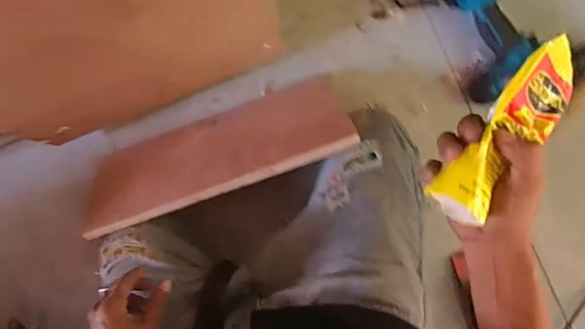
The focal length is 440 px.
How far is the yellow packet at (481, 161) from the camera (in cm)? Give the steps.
Edge pixels: (571, 57), (445, 214)
Actual span ≈ 16.6 cm
Span in pixels = √((571 − 445)² + (214 − 57)²) = 201 px
Depth = focal length × actual span ÷ span in pixels = 440 × 16.6 ÷ 201 = 36.3 cm
